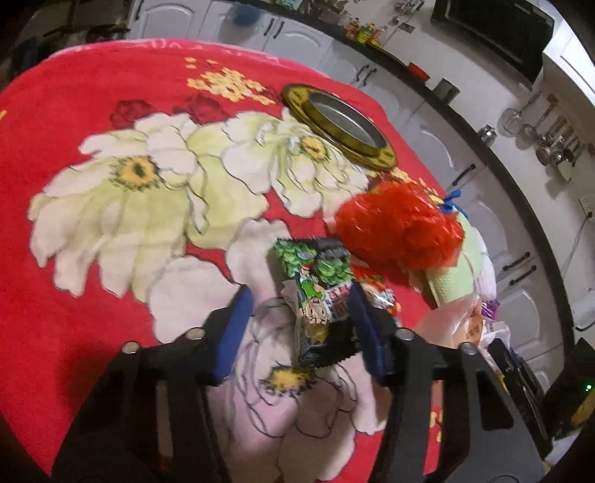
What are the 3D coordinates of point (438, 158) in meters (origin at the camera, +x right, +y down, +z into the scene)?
(0.582, -0.321, 0.773)

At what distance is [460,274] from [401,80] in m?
1.071

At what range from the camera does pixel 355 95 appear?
1.406 feet

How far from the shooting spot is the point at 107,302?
0.078 metres

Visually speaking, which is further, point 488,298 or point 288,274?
point 488,298

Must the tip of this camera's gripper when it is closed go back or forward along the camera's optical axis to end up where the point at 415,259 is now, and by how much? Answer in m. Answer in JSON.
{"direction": "forward", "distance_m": 0.025}

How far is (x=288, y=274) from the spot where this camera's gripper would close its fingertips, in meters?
0.019

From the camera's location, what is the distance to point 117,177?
10.2cm

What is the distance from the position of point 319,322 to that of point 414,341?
0.160 feet

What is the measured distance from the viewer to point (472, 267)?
0.199m

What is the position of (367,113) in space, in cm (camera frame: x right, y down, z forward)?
(14.3, -25.0, 40.1)

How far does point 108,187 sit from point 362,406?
0.643ft

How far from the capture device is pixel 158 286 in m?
0.096

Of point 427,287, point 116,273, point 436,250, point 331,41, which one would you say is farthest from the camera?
point 331,41

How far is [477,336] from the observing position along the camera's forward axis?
10.4cm

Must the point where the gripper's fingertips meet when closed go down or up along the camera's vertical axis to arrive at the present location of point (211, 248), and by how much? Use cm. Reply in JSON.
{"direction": "up", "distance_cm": 2.8}

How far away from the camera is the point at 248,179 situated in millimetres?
150

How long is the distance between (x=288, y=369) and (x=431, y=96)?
1.086m

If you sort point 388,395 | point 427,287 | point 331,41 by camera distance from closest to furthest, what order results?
point 388,395 < point 427,287 < point 331,41

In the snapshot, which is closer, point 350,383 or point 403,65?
point 350,383

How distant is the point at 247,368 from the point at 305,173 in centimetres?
15.0

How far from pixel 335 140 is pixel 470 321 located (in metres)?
0.233

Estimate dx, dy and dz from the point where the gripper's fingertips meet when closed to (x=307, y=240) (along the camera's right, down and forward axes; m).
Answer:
(0.006, -0.032, 0.007)

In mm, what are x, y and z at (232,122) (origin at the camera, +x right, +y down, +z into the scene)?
(-57, -100, 178)

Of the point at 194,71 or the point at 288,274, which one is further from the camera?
the point at 194,71

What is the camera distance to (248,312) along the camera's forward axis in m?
0.105

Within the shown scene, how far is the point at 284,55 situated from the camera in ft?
3.612
